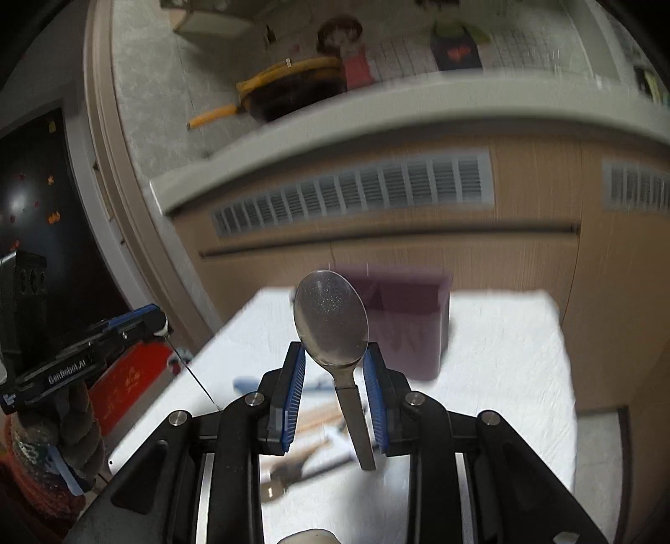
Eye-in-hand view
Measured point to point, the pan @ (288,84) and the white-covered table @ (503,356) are 67.8 centimetres apart.
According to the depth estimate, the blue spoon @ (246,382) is 35.2 centimetres from the camera.
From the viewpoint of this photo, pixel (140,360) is 142.5 centimetres away.
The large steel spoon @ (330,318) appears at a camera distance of 11.9 centimetres.
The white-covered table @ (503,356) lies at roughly 26.4 centimetres from the camera.
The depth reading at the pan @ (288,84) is 46.9 centimetres.
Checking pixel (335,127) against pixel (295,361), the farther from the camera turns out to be pixel (335,127).
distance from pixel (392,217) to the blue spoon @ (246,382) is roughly 34.0 centimetres
